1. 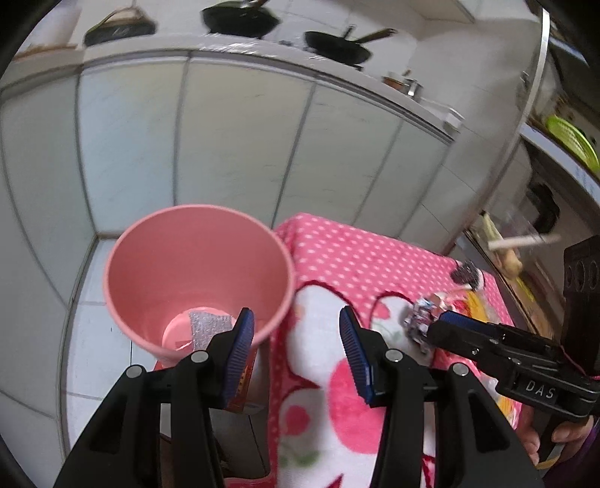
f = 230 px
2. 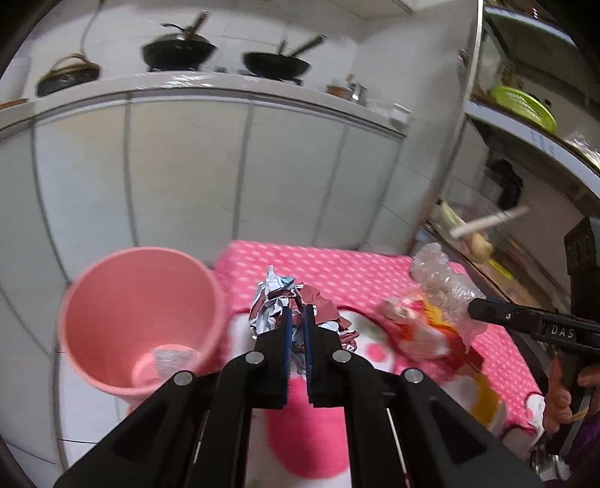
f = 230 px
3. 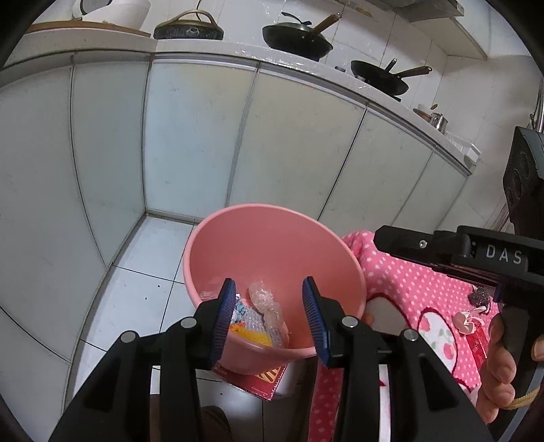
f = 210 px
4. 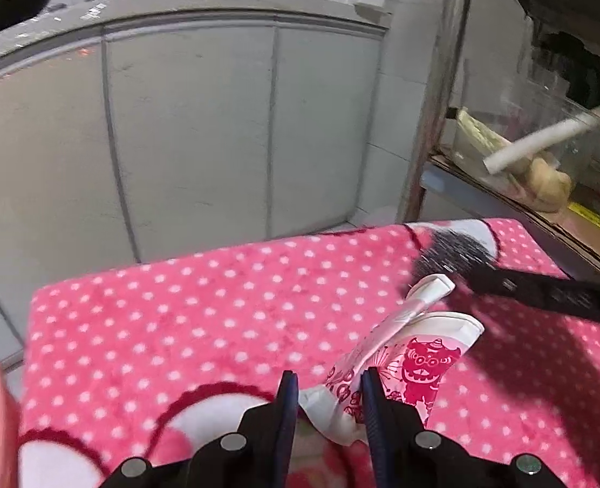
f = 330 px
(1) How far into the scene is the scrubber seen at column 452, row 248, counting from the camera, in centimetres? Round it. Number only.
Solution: 23
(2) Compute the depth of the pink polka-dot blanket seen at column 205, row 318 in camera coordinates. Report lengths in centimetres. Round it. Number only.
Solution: 22
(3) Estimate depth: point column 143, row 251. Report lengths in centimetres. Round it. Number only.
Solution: 77
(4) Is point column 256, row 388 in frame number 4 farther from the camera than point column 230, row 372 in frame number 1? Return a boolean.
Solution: True
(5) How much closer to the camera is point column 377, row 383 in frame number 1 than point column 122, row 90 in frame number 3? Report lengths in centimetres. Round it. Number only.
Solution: 32
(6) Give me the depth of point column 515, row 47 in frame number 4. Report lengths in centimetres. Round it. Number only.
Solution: 55
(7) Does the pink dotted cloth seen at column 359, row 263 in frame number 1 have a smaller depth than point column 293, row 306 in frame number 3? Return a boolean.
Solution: True
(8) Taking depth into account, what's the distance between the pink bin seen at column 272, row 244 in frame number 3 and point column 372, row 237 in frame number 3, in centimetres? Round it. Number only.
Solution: 17
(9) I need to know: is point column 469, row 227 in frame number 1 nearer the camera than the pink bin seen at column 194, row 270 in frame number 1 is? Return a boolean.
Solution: False
